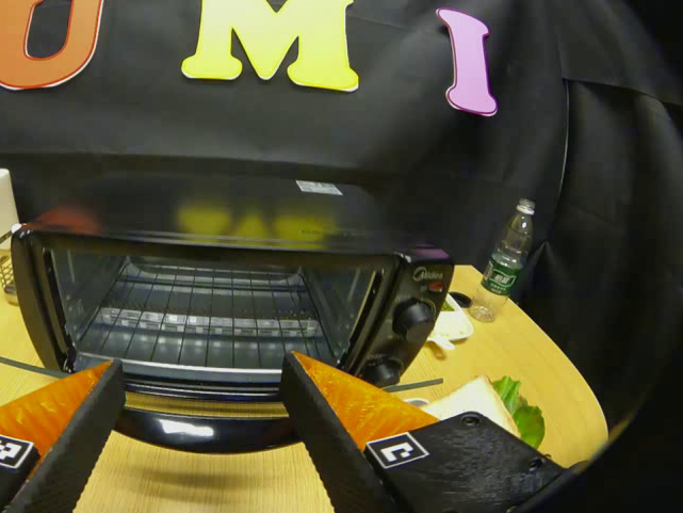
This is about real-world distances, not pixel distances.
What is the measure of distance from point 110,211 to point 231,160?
15.48 inches

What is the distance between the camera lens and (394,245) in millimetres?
242

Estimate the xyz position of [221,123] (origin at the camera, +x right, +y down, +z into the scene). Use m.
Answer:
(-0.199, -0.270, 0.533)

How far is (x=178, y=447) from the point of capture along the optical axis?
0.420ft

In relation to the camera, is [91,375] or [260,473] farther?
[260,473]

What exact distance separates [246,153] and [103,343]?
0.447 metres

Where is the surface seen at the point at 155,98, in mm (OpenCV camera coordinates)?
(-307, -321, 473)

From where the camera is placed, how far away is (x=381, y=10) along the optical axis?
558 millimetres

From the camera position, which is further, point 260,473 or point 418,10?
point 418,10

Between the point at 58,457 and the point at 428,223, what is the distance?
774 mm

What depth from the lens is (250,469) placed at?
22.1 cm

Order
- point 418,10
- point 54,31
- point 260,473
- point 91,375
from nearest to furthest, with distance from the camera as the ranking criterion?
point 91,375, point 260,473, point 54,31, point 418,10

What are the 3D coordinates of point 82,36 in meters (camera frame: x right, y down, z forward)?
(-0.430, -0.475, 0.367)

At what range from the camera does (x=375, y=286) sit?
24.3 cm

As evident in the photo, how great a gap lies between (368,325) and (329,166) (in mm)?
456

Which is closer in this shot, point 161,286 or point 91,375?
point 91,375

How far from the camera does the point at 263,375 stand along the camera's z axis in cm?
28.8

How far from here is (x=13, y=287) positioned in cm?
27.2

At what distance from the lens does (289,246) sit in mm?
206

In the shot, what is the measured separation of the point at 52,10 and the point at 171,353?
75.2cm

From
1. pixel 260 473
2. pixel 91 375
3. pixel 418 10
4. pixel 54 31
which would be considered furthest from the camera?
pixel 418 10

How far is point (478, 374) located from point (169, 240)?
1.318 ft

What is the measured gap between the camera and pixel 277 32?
504mm
